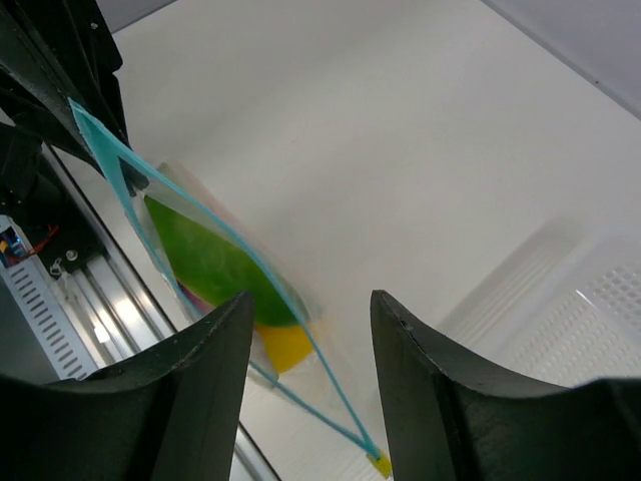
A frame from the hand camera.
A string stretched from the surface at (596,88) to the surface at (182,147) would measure 25 inches.
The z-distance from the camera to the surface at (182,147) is 22 inches.
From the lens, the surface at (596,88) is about 24 inches away.
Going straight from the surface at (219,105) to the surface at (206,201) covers 6 inches.
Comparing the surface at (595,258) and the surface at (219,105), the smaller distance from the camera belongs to the surface at (595,258).
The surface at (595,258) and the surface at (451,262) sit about 7 inches from each other.
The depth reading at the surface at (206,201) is 21 inches.
